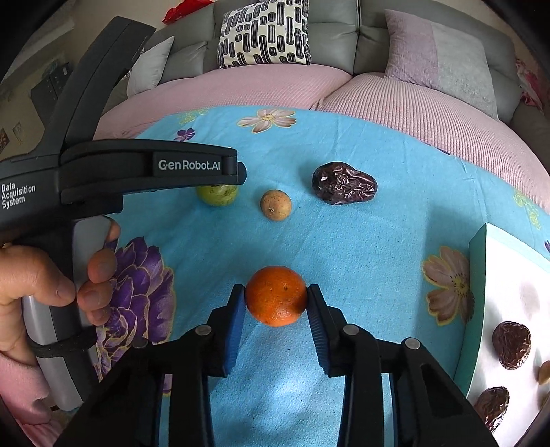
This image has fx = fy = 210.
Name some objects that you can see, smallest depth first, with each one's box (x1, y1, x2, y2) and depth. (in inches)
dark brown dried date: [312, 162, 377, 205], 6.1 in
small brown longan: [260, 190, 292, 221], 6.5 in
green round fruit: [196, 185, 238, 206], 6.9 in

